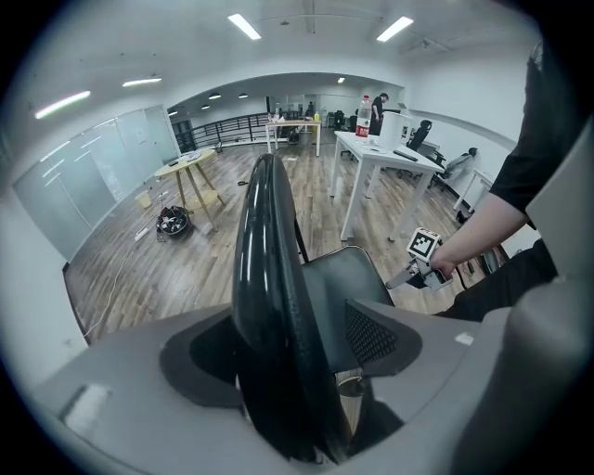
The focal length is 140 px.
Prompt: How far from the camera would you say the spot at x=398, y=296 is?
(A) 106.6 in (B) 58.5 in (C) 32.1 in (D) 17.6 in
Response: C

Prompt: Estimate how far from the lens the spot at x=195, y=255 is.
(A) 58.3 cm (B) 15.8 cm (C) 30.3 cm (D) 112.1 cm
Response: D

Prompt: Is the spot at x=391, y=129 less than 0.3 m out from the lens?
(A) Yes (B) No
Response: B

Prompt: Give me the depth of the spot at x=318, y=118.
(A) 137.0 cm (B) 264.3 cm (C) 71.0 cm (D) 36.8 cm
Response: B

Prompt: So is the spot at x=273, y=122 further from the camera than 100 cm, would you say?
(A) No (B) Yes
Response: B

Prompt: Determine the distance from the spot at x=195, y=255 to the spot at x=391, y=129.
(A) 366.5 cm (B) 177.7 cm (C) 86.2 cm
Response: B

